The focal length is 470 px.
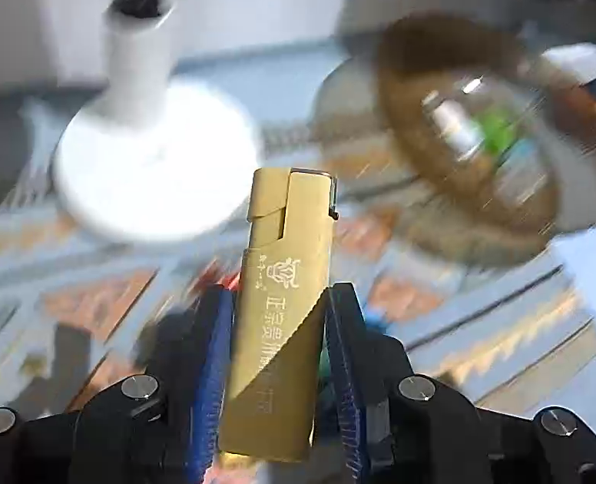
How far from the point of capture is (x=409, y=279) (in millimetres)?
353

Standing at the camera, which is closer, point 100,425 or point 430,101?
point 100,425

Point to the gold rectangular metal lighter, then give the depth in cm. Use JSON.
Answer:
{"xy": [276, 317], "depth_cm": 11.9}

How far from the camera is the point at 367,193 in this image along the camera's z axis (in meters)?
0.39

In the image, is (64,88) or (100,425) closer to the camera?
(100,425)

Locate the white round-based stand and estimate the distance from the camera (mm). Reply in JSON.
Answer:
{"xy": [153, 175], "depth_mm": 330}

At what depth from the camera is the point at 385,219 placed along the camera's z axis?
0.38 meters

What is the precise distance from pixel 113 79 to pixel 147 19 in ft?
0.20

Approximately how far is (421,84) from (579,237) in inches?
9.00

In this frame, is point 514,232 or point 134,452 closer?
point 134,452

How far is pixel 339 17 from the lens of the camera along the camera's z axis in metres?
0.43

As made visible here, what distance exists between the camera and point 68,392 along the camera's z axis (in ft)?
0.84

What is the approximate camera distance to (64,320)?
0.28m

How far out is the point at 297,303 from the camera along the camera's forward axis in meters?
0.12

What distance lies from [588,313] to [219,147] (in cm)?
35.7

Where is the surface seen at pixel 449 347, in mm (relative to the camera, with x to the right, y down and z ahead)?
(111, 79, 329)

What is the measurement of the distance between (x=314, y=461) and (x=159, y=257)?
17.0 cm

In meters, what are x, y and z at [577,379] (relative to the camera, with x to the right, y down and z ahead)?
(0.232, 0.122, 0.334)

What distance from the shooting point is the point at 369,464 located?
0.07 meters
